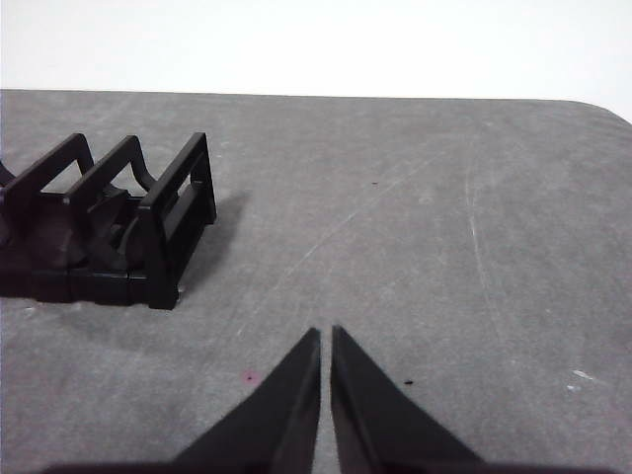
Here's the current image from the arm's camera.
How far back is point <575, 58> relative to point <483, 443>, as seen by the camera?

43 cm

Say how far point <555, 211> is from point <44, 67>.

72 cm

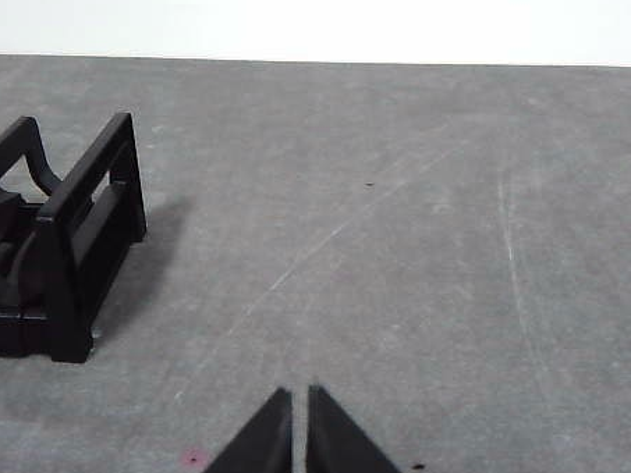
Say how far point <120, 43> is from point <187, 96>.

15 cm

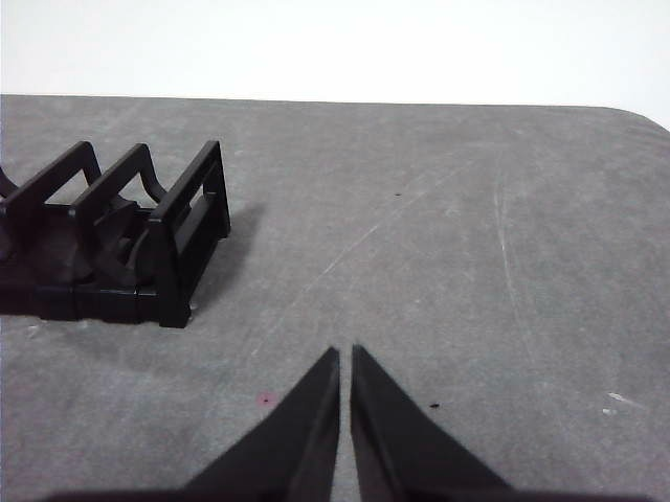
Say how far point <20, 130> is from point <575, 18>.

71 cm

